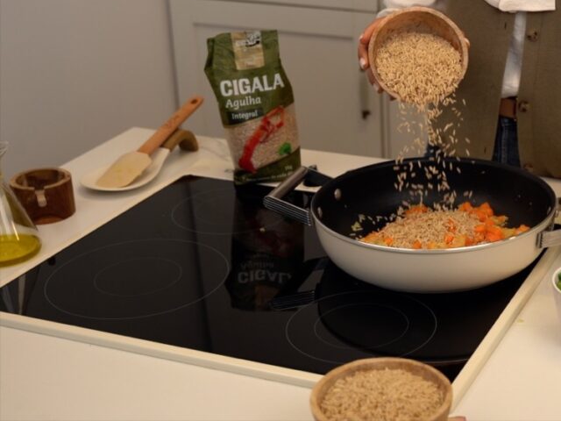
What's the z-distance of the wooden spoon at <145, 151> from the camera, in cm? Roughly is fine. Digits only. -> 203
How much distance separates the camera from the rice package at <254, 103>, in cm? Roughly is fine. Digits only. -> 196
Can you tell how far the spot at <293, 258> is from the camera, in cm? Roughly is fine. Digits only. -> 178
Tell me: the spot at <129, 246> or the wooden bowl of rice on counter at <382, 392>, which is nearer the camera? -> wooden bowl of rice on counter at <382, 392>
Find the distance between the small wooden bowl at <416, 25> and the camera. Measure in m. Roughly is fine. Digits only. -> 1.94
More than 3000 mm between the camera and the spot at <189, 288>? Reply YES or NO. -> NO
